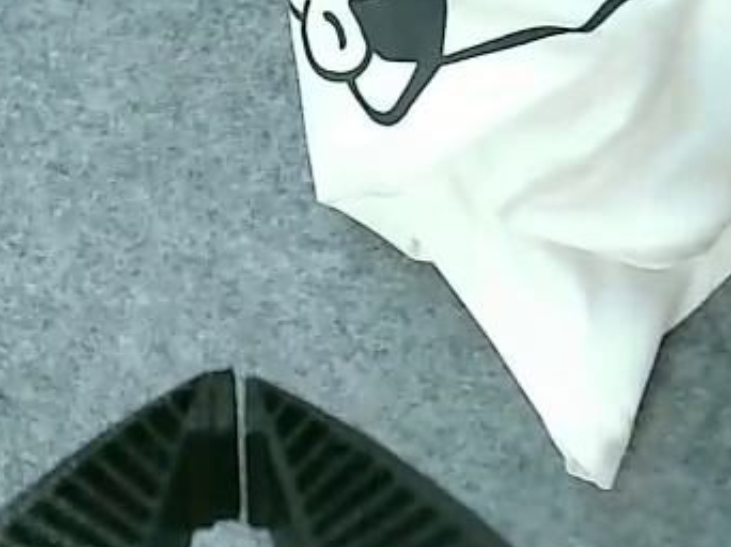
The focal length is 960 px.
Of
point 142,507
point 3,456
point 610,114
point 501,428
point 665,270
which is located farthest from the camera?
point 3,456

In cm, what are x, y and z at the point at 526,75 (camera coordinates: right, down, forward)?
(3.7, -4.6, 22.5)

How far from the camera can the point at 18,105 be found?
1.039ft

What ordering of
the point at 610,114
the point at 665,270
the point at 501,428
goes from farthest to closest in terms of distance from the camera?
the point at 501,428 > the point at 665,270 > the point at 610,114

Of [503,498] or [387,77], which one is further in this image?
[503,498]

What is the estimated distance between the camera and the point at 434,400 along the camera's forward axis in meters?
0.289

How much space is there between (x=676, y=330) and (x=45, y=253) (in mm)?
199

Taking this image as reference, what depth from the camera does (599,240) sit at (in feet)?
0.786

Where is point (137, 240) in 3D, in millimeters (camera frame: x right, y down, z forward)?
(-74, -11, 309)

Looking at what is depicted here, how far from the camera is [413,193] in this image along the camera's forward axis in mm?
251

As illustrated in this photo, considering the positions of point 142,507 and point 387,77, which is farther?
point 387,77

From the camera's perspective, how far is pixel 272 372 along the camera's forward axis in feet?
0.988

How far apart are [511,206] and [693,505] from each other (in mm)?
100

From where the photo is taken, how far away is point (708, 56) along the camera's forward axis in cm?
21.7

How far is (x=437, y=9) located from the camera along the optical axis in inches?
8.94

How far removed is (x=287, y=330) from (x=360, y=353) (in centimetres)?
2.4

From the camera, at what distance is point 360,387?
0.294 metres

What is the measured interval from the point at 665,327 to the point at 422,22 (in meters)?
0.105

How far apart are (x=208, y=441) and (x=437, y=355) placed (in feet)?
0.563

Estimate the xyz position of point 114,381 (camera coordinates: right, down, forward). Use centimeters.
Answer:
(-8.3, 3.6, 31.5)

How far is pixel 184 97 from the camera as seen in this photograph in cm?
30.1

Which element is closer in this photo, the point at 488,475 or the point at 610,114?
the point at 610,114

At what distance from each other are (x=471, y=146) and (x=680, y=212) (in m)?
0.050
